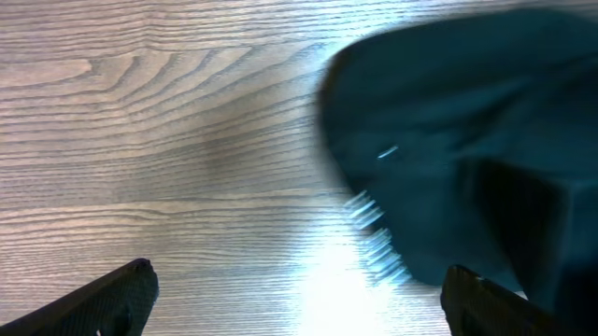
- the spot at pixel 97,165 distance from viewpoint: 260 millimetres.
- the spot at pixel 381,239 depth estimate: 276 millimetres.
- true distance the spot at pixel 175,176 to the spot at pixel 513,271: 323 millimetres.
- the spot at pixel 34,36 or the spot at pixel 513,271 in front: The spot at pixel 34,36.
